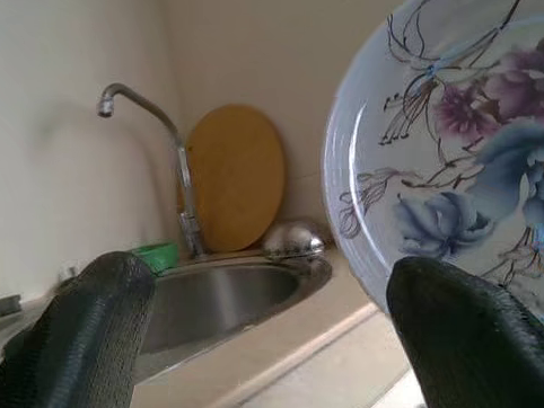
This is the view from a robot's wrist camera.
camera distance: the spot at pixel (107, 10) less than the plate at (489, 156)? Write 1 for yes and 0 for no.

0

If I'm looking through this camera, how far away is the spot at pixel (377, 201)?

The spot at pixel (377, 201) sits about 21.6 centimetres away.

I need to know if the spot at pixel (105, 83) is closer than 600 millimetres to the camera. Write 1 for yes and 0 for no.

0

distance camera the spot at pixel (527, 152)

Estimated at 18.7 centimetres.

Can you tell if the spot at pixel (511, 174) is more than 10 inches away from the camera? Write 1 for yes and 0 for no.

0

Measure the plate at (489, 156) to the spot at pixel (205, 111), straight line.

I get 79.5 centimetres.

